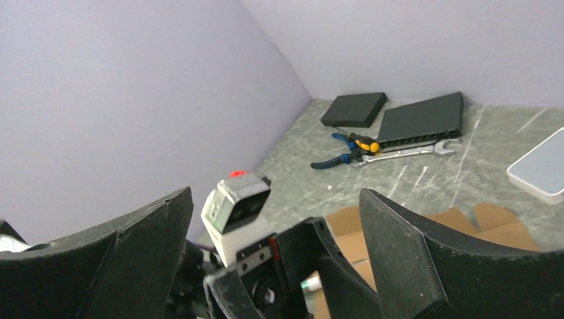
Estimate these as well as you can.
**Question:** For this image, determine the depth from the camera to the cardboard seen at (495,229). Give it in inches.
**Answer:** Looks like 15.5 in.

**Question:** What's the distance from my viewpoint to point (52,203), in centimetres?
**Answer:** The depth is 66.3 cm.

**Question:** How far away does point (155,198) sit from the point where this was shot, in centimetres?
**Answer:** Its depth is about 78.7 cm.

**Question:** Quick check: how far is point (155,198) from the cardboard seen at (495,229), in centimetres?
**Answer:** Around 75.9 cm.

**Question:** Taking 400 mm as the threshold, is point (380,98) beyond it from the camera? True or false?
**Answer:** true

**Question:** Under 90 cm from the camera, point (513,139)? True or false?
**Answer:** true

